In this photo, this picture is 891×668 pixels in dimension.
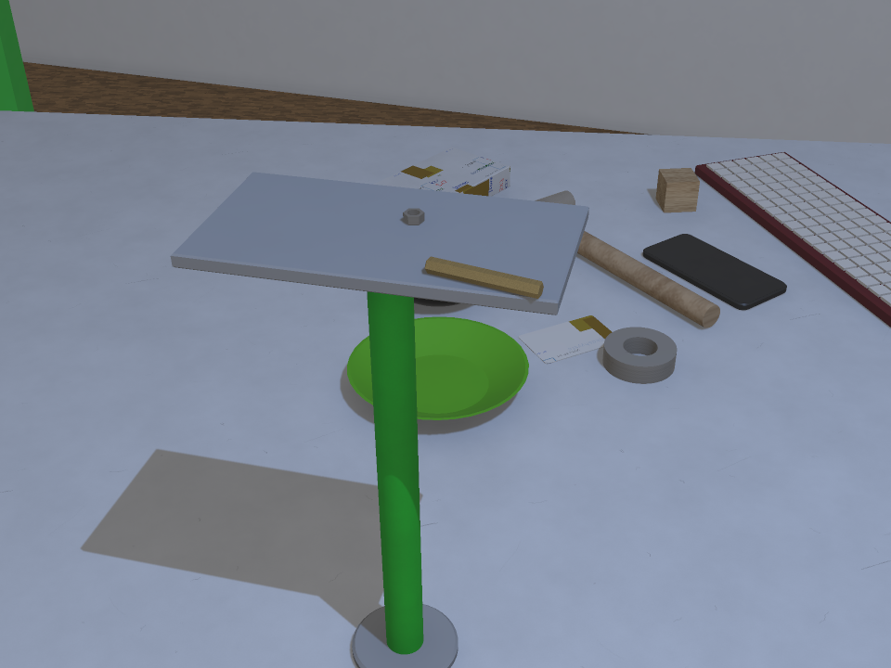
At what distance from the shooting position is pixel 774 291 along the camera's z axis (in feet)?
3.577

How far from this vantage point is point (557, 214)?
1.828ft

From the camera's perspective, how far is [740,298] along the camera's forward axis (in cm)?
107.9

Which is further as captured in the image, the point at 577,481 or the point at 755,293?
the point at 755,293

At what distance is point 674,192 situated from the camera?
1.248m

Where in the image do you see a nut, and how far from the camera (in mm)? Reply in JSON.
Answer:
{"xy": [413, 216], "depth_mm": 545}

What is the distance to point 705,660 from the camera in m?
0.705

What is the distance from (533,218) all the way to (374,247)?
86mm

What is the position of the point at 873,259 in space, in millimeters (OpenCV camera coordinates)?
(453, -79, 1127)

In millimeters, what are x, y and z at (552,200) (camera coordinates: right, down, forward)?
(124, -154, 1235)

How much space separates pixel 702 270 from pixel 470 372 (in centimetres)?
30.7

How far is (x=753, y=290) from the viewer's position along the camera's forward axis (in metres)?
1.091

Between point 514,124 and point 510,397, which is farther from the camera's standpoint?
point 514,124

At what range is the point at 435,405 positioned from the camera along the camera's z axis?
3.076 feet

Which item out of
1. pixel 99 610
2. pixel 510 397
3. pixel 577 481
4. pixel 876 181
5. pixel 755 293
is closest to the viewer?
pixel 99 610

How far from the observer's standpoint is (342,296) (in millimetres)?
1105

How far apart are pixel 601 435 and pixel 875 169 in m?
0.684

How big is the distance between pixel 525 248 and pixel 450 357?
0.480 meters
